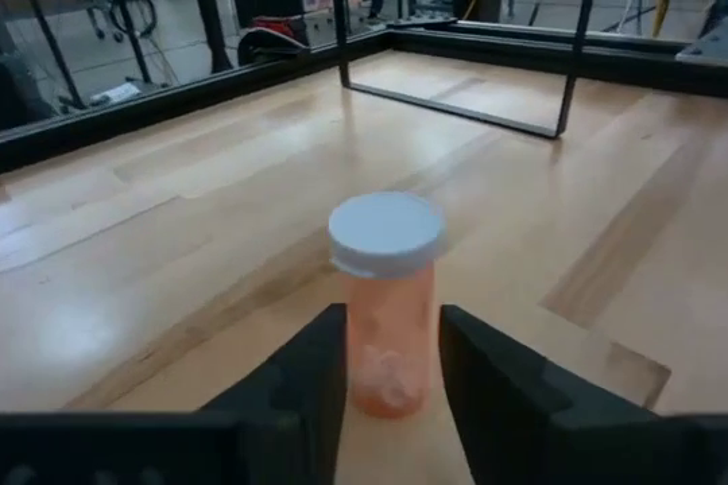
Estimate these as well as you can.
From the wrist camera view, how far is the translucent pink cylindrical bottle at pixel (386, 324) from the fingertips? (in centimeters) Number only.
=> 1.2
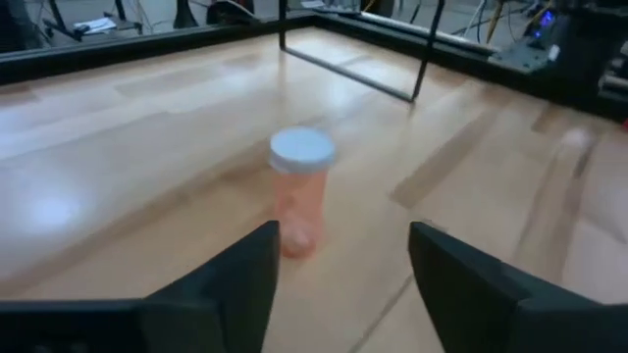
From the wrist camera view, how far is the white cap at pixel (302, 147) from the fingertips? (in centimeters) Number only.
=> 3.8
